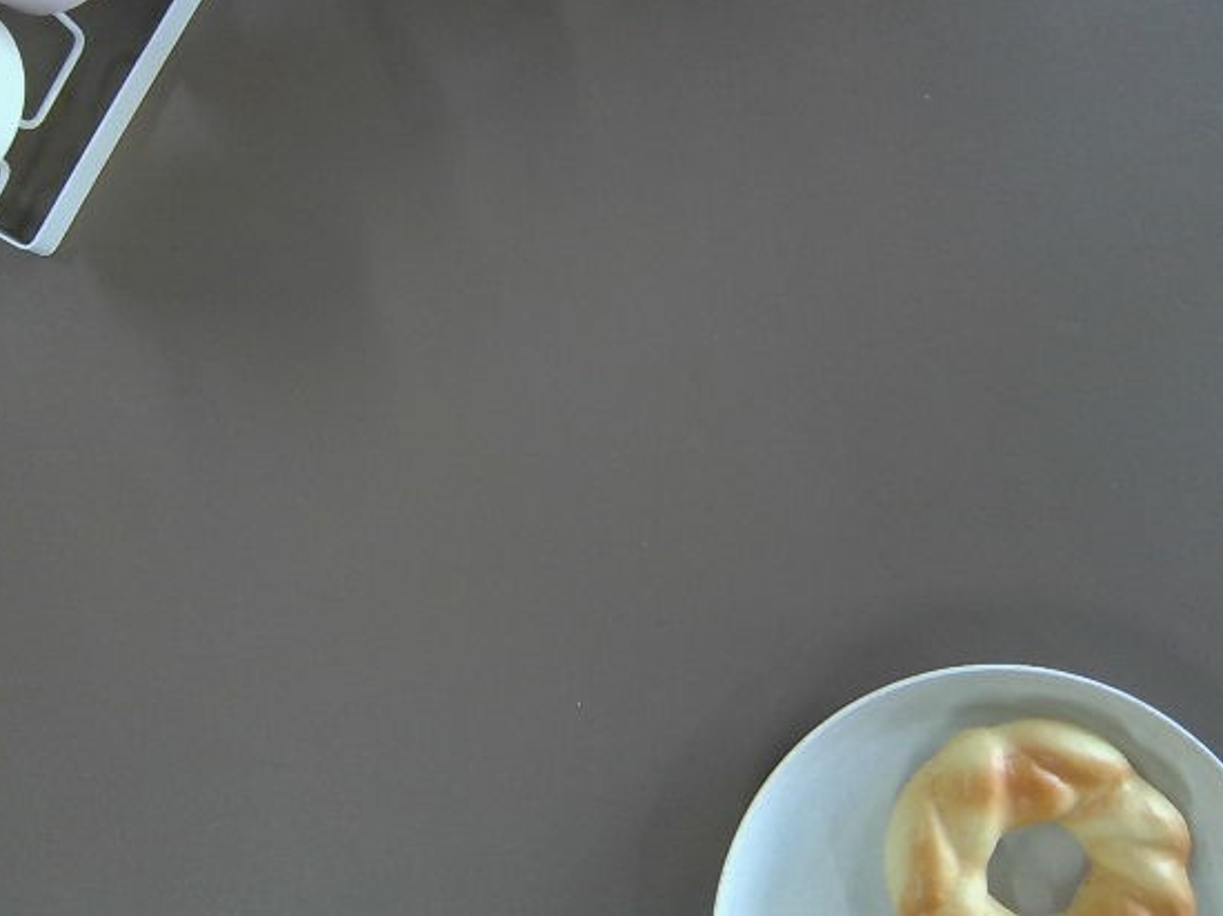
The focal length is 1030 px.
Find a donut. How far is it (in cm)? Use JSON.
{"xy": [1023, 772], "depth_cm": 35.3}
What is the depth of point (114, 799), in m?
0.396
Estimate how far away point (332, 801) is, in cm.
39.1
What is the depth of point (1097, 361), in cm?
38.6
